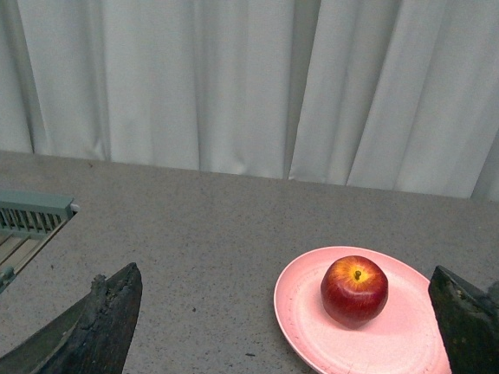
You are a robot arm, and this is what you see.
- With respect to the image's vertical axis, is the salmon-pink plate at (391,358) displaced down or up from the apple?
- Down.
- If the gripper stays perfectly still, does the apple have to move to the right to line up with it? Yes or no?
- No.
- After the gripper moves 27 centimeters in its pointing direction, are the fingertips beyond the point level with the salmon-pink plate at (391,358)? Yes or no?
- Yes.
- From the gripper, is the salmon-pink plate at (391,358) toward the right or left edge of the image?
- Right.
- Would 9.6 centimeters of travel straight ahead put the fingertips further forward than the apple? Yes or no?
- No.
